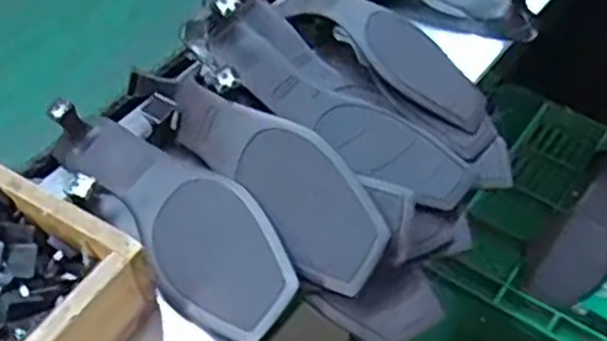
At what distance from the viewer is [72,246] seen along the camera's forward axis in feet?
1.528

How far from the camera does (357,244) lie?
1.581 ft

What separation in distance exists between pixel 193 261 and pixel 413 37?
0.839 feet

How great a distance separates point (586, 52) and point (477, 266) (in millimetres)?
441

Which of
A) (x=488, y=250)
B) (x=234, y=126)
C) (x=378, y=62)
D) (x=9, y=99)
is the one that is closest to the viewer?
(x=234, y=126)

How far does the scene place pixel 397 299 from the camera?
1.589ft

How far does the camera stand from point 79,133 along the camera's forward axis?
558 mm

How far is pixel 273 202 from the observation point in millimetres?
502

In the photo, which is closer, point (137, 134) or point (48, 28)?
point (137, 134)

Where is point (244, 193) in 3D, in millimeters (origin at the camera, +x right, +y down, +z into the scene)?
(-39, 15, 506)

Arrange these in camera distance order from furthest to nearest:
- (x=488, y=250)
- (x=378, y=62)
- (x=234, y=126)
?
(x=488, y=250) → (x=378, y=62) → (x=234, y=126)

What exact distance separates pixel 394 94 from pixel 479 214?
0.256 metres

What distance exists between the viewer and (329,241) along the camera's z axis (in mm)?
485

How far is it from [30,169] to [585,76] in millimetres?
781

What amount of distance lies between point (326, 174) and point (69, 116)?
0.196 meters

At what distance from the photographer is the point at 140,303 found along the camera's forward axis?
0.468m

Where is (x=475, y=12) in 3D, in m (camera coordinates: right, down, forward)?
(0.148, -0.135, 0.658)

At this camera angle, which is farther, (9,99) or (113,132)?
(9,99)

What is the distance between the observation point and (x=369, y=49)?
58.2 cm

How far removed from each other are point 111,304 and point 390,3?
373 mm

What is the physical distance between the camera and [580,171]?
0.902 m

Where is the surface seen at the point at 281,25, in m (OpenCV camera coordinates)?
(-0.017, -0.109, 0.579)
